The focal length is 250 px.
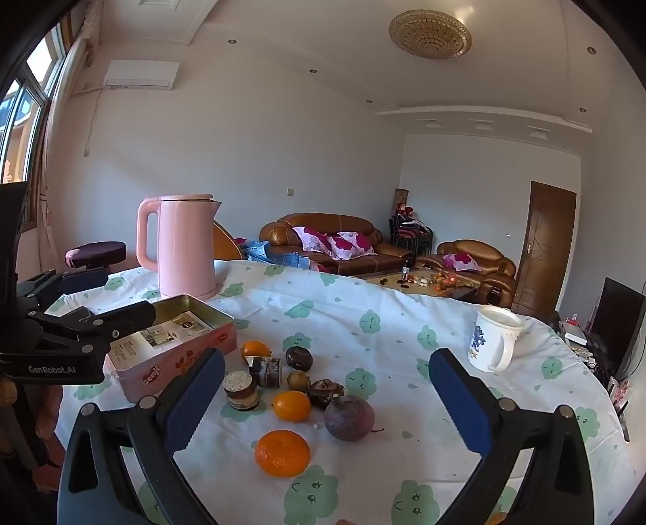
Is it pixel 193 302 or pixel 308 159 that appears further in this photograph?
pixel 308 159

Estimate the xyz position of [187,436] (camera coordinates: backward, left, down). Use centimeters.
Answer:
(-6.5, 5.0, 5.7)

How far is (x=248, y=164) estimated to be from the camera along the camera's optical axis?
2.539 meters

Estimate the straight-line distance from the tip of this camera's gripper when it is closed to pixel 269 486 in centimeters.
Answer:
15.2

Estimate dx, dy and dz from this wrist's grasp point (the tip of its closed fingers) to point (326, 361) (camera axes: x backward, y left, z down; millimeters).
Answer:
(-224, 0, 87)

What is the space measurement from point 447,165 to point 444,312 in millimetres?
4428

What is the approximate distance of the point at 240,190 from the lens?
8.425 feet

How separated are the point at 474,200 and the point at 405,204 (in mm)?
1389

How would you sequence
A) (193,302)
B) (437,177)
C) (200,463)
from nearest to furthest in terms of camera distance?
(200,463), (193,302), (437,177)

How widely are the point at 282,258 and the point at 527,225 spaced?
3872 mm

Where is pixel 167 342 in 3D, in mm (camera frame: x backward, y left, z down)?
(-323, 249, 101)

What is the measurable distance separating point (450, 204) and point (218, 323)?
14.701 ft

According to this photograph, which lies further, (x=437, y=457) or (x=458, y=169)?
(x=458, y=169)

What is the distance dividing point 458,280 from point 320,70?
305.7 cm

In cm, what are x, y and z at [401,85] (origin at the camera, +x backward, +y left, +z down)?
(-254.5, -104.5, -267.5)

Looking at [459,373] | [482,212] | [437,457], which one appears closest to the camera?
[459,373]

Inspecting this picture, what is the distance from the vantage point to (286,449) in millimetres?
167

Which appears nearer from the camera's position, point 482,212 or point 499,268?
point 499,268

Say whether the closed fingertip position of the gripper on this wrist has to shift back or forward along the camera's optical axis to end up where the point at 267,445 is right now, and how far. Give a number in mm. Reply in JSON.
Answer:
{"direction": "forward", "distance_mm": 40}

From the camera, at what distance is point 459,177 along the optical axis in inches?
145.73

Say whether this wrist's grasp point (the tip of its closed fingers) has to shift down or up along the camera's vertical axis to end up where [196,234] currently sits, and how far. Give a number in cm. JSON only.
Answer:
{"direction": "up", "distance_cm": 12.5}

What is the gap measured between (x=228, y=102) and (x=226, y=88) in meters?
0.191

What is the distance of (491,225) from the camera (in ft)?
11.249

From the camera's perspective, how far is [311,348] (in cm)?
38.4

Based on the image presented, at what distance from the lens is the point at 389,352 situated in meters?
0.391

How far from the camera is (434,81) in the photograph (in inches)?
87.79

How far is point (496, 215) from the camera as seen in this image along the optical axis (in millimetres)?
3336
